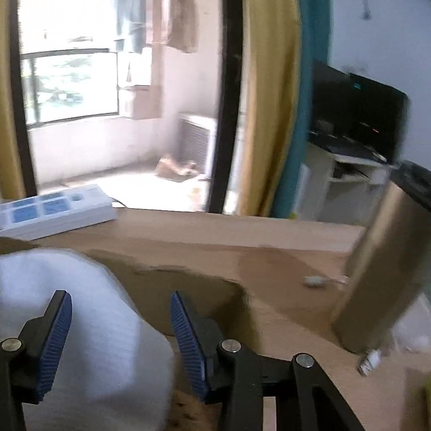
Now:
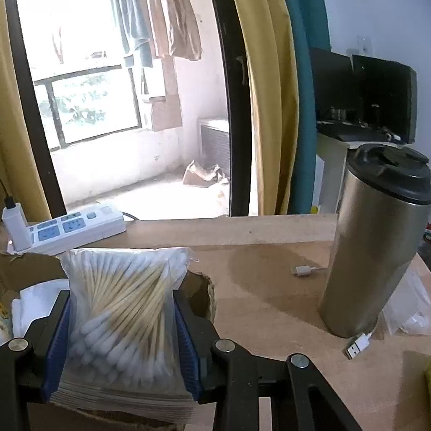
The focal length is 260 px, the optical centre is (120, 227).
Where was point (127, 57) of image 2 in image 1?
[118, 41]
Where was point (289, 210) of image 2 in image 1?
[270, 214]
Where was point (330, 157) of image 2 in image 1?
[315, 166]
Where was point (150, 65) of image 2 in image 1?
[140, 52]
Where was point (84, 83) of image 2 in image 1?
[66, 64]
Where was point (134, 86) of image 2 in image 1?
[118, 72]
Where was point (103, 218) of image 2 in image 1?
[90, 202]
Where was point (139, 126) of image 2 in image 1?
[117, 112]
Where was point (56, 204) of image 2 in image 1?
[29, 182]
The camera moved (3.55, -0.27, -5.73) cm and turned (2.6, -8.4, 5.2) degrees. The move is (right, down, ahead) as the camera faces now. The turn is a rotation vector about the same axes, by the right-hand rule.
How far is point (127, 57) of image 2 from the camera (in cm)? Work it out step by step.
Match in image 1: (118, 41)
Lens distortion: too large to triangulate
Estimated depth ≈ 132.1 cm
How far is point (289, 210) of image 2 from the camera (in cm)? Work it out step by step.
Match in image 1: (270, 214)
Lens distortion: too large to triangulate
Estimated depth ≈ 87.1 cm
